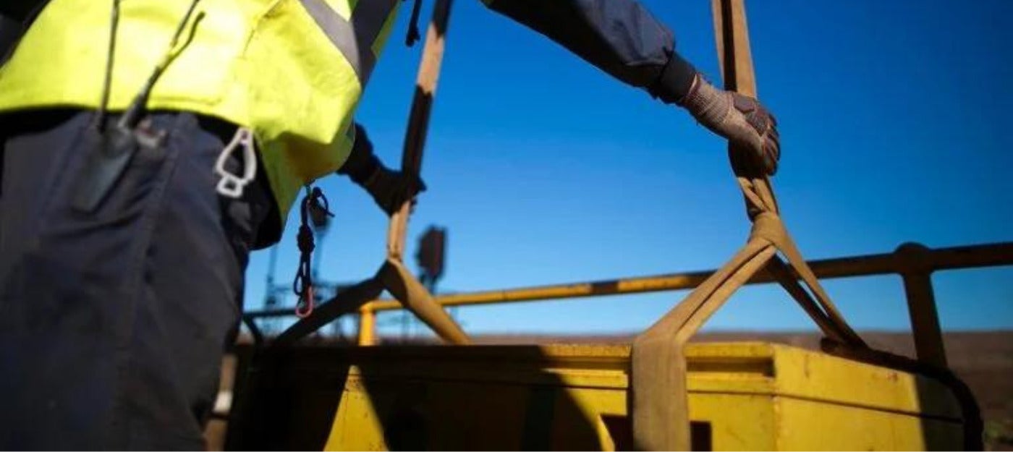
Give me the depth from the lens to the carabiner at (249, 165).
Approx. 110.4 cm
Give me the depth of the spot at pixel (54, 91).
Approx. 109.1 cm
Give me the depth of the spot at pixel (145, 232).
Approx. 104.9 cm
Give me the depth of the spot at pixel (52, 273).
Approx. 101.6 cm
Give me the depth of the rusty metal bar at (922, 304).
Approx. 208.9 cm
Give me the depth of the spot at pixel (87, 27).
Approx. 113.8 cm
